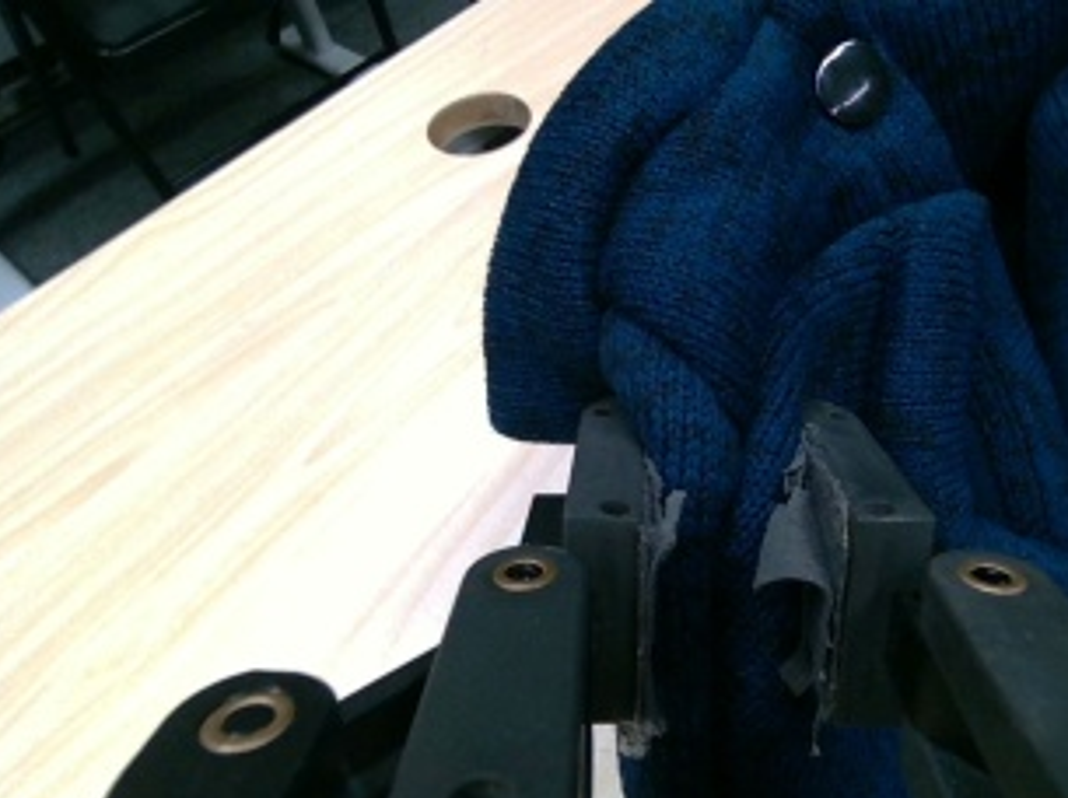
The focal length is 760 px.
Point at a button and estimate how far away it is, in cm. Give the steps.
Location: (852, 78)
Endpoints: (826, 56), (880, 110)
Span in pixels = √((880 - 826)² + (110 - 56)²) = 76 px
Actual span ≈ 1.2 cm
Distance from the camera = focal length × actual span / span in pixels = 760 × 1.2 / 76 = 12.0 cm
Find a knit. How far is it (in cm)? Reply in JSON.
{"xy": [719, 509], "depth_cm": 8.8}
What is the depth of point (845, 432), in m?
0.092
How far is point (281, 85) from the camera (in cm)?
168.1
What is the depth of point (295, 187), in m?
0.347
